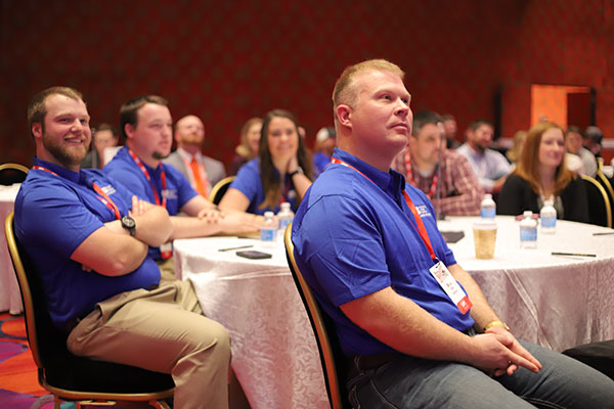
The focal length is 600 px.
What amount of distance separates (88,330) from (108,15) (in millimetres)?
6491

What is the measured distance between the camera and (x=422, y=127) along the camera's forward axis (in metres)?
3.47

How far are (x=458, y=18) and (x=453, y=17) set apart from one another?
11 cm

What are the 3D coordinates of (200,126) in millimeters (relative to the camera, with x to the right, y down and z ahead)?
(-1159, -849, 6523)

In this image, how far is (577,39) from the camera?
1032 centimetres

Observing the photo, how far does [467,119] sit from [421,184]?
23.1 ft

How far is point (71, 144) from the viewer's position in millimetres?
2139

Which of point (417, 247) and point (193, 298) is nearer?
point (417, 247)

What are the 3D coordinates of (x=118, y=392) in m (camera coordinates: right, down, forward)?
(-0.58, 0.58, 1.85)

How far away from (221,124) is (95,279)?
649cm

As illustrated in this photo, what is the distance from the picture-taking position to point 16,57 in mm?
7062

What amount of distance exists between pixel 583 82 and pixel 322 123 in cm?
490

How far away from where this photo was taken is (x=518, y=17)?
10445mm

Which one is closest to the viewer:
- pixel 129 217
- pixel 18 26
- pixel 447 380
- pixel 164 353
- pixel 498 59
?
pixel 447 380

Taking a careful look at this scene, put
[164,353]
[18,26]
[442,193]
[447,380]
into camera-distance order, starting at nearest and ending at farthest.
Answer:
[447,380], [164,353], [442,193], [18,26]

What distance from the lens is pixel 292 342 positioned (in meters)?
2.08

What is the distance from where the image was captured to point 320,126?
29.3 ft

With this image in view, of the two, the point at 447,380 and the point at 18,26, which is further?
the point at 18,26

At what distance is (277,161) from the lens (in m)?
3.56

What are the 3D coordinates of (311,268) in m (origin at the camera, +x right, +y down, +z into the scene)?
(0.01, 0.15, 1.43)

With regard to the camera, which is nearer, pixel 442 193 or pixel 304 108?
pixel 442 193

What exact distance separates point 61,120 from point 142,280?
645 millimetres

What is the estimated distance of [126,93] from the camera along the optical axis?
7668 millimetres
